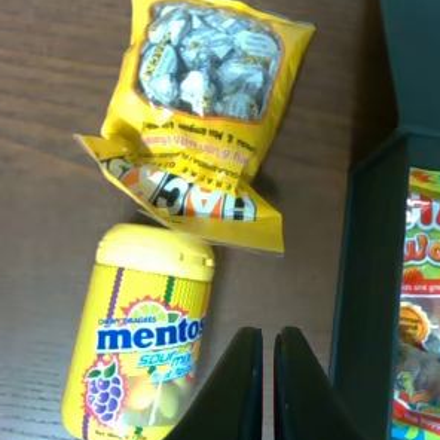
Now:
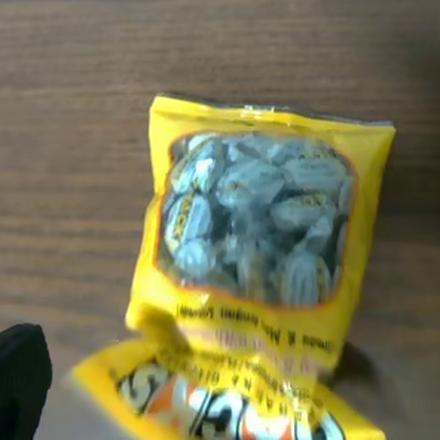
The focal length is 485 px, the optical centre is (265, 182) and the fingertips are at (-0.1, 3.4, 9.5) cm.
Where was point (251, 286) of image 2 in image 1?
[203, 109]
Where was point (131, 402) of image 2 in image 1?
[111, 174]
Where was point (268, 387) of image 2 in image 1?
[209, 172]
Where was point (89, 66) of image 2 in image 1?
out of view
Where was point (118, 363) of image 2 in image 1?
[100, 150]
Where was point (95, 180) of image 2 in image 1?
[77, 31]
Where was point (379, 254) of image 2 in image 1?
[292, 113]
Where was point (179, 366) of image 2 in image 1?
[142, 162]
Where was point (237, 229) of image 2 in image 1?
[195, 73]
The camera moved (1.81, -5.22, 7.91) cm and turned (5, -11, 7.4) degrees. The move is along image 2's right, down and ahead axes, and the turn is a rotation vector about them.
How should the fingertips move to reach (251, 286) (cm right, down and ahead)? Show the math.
In image 1: (203, 109)
Lens distortion: small
Without the rotation = (203, 109) rotated by (-5, 11, -7.4) degrees = (290, 155)
Disparity in y = 155 - 286 = -131 px
Pixels from centre = 155 - 182 = -27 px
Depth = (focal length * move down - pixels from centre * move ahead) / disparity = (485 * (-5.22) - (-27) * 7.91) / (-131) = (-2531.7 - (-213.57)) / (-131) = -2318.13 / (-131) = 17.7 cm
Right of the camera = (x - centre x) * depth / focal length = (251 - 265) * 17.7 / 485 = -0.5 cm
Down from the camera = (y - centre y) * depth / focal length = (286 - 182) * 17.7 / 485 = 3.8 cm
Offset = (right, down, depth) - fingertips = (-0.5, 3.8, 17.7) - (-0.1, 3.4, 9.5) = (-0.4, 0.4, 8.2) cm
If I closed now, would that point be between the fingertips? no
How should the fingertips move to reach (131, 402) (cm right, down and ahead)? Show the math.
In image 1: (111, 174)
Lens distortion: small
Without the rotation = (111, 174) rotated by (-5, 11, -7.4) degrees = (211, 229)
Disparity in y = 229 - 402 = -173 px
Pixels from centre = 229 - 182 = 47 px
Depth = (focal length * move down - pixels from centre * move ahead) / disparity = (485 * (-5.22) - 47 * 7.91) / (-173) = (-2531.7 - 371.77) / (-173) = -2903.47 / (-173) = 16.8 cm
Right of the camera = (x - centre x) * depth / focal length = (131 - 265) * 16.8 / 485 = -4.6 cm
Down from the camera = (y - centre y) * depth / focal length = (402 - 182) * 16.8 / 485 = 7.6 cm
Offset = (right, down, depth) - fingertips = (-4.6, 7.6, 16.8) - (-0.1, 3.4, 9.5) = (-4.5, 4.2, 7.3) cm
If I closed now, would that point be between the fingertips? no
